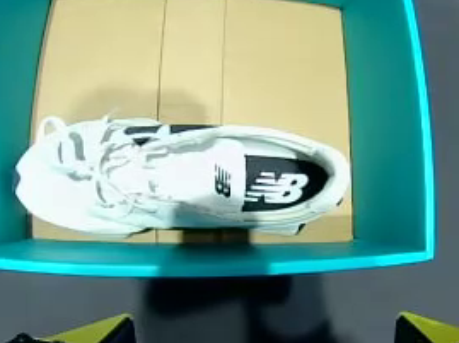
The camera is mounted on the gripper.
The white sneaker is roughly three inches across.
